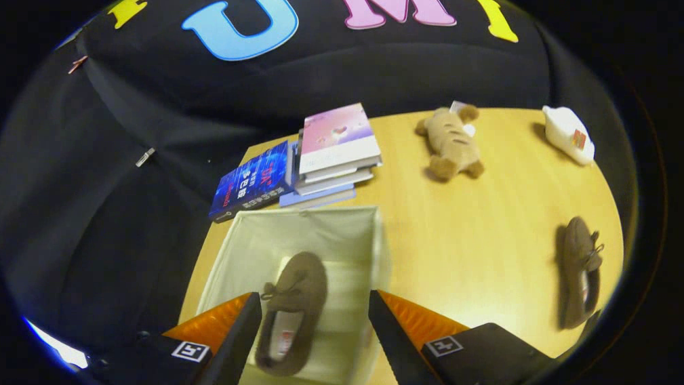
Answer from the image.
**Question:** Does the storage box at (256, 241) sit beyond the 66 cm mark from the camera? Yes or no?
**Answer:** No

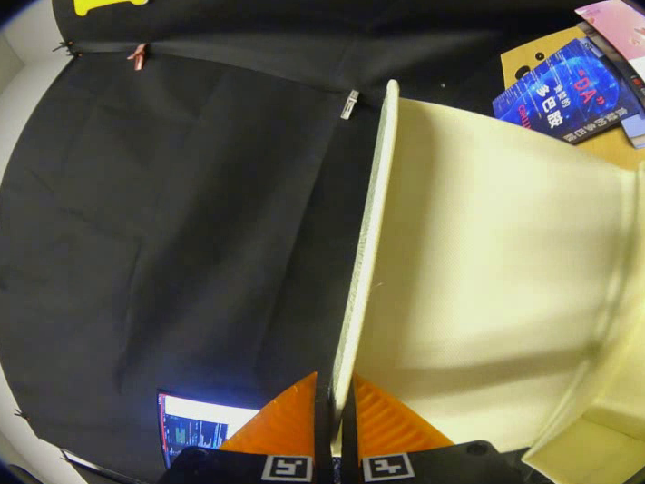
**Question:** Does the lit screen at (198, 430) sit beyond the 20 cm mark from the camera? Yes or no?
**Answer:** Yes

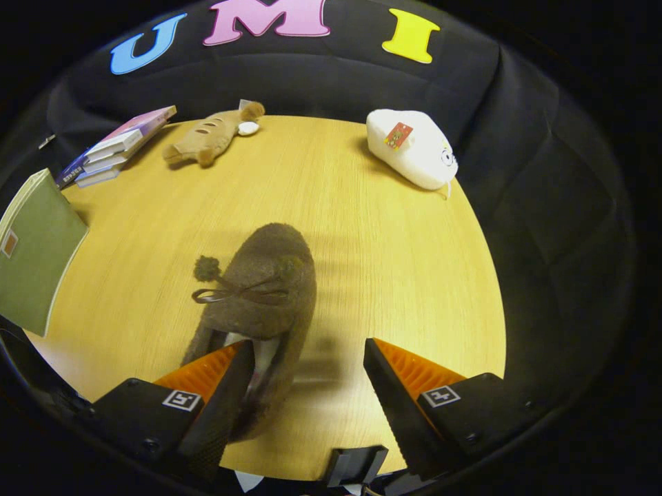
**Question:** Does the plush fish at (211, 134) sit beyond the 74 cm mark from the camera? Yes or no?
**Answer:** No

